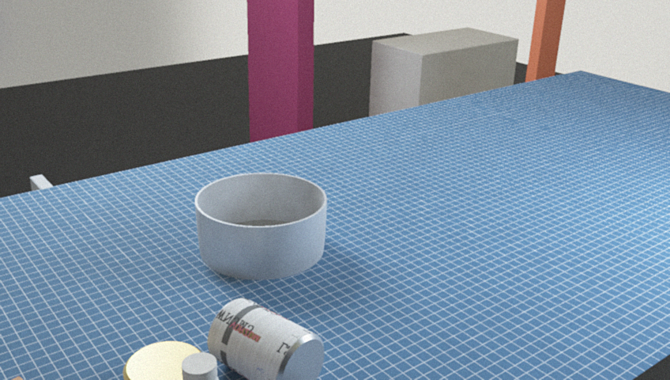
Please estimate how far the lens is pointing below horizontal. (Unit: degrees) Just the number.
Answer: 24
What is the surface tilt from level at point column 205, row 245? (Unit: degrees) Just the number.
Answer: 87
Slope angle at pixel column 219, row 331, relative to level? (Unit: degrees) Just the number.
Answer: 57
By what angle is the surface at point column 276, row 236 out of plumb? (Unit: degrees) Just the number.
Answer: 0
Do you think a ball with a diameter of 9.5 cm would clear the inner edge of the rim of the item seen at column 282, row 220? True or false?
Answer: True.
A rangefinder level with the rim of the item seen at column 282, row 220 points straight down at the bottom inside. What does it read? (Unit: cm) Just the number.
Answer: 7.8
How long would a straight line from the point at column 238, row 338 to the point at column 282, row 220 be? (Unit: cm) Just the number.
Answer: 39.5
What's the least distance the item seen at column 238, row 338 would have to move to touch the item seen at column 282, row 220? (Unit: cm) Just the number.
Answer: 13.8
